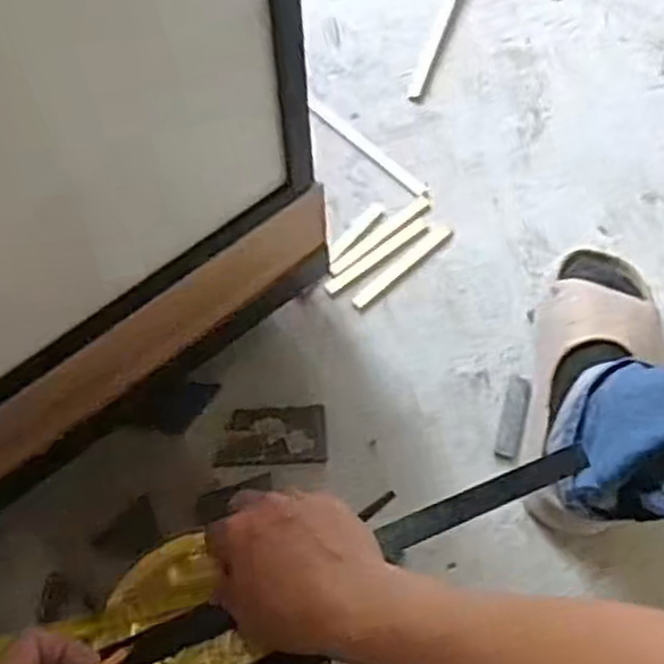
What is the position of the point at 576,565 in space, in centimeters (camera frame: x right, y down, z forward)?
(22.8, 21.9, 75.7)

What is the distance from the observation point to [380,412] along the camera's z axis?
830 millimetres

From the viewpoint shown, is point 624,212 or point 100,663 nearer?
point 100,663

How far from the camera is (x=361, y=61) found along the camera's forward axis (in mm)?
1020

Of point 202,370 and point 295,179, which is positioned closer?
point 295,179

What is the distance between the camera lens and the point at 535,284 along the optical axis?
883 mm

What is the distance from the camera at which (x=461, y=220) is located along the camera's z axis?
3.030 ft

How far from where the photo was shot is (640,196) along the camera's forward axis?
936mm

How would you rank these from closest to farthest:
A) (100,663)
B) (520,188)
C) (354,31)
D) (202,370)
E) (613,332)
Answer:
(100,663), (613,332), (202,370), (520,188), (354,31)

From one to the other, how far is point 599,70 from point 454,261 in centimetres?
33.0

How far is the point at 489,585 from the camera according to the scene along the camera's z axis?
75.8 cm

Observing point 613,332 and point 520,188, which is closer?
point 613,332

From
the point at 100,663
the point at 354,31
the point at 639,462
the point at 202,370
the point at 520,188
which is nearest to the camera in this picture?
the point at 100,663

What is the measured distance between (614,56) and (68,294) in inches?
29.05

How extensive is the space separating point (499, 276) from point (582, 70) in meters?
0.317

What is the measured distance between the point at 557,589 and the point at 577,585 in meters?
0.018

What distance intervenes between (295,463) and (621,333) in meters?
0.336

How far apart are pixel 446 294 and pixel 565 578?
0.319 metres

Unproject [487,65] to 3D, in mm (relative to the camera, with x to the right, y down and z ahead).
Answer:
(191, -327, 1015)

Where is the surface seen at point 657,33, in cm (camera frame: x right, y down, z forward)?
(41.0, -37.5, 103.7)

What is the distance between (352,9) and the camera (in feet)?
3.480

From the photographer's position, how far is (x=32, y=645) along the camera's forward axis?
0.477 meters

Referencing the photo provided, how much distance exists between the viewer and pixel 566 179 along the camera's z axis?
3.119 ft
